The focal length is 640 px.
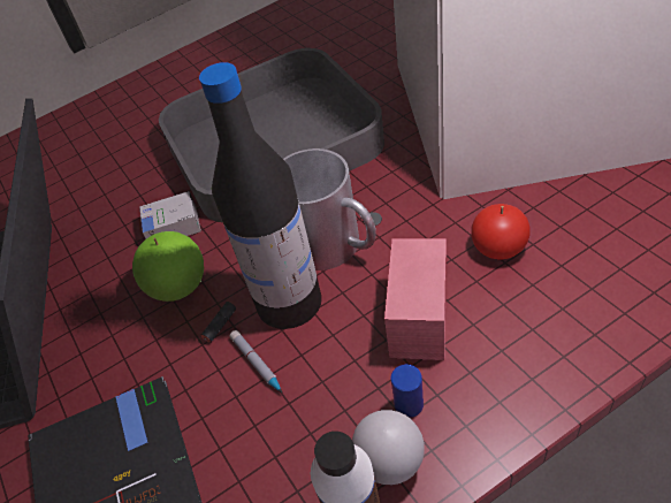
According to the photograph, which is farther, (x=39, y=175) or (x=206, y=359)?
(x=39, y=175)

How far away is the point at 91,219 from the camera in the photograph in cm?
87.1

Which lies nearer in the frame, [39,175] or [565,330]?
[565,330]

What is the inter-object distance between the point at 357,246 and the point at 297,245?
12.4 cm

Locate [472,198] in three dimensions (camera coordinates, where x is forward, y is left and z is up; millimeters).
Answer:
(798, -165, 64)

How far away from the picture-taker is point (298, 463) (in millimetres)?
601

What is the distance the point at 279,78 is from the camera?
99.7 centimetres

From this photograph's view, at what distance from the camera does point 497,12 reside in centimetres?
62.9

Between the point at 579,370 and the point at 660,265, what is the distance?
159 mm

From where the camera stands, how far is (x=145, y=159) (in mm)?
942

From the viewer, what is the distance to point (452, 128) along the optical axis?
0.725 meters

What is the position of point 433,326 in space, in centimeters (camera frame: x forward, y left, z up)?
(61.2, -9.2, -7.1)

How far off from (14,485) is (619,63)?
0.751m

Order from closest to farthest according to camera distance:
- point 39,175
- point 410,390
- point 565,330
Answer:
point 410,390, point 565,330, point 39,175

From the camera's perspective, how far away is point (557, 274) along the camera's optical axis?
70.7cm

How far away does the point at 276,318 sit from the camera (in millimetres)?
692

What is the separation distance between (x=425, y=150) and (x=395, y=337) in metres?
0.322
